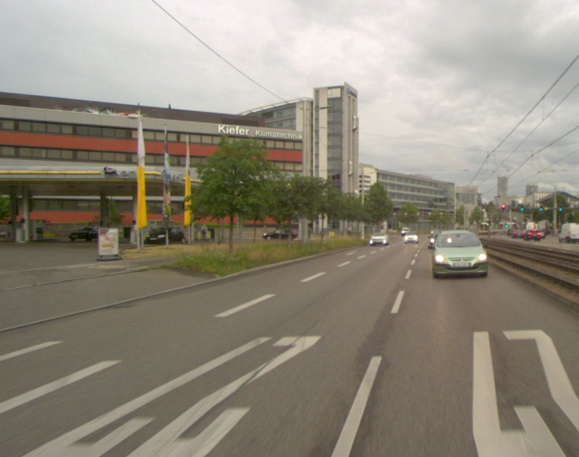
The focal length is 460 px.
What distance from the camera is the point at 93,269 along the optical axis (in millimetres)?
20164

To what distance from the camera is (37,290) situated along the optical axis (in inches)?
583

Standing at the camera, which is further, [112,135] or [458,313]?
[112,135]

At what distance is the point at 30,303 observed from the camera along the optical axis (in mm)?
12728

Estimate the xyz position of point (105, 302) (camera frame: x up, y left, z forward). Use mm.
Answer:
(-1843, 4215, 12971)

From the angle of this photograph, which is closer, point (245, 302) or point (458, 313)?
point (458, 313)

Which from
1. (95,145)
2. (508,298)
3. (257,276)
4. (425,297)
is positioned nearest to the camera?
(508,298)

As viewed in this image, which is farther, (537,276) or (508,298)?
(537,276)

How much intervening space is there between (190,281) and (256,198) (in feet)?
18.2

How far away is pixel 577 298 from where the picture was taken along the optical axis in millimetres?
9141

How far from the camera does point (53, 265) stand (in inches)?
901

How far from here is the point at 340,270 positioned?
63.7ft

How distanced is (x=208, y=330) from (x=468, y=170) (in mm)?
26858

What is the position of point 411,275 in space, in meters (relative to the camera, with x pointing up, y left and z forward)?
(-1.69, -4.42, 15.78)

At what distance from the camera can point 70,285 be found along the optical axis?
52.1ft

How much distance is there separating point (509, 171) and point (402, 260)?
12539 millimetres

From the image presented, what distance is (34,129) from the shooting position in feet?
275

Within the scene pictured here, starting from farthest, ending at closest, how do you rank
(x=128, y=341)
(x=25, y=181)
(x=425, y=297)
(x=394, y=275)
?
(x=25, y=181) > (x=394, y=275) > (x=425, y=297) > (x=128, y=341)

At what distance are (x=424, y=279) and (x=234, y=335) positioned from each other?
812cm

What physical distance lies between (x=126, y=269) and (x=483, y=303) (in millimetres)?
14938

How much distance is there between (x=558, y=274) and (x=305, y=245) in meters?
20.7

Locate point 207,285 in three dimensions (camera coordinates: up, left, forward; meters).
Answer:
(-1.89, 2.41, 16.43)

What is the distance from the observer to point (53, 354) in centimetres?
799
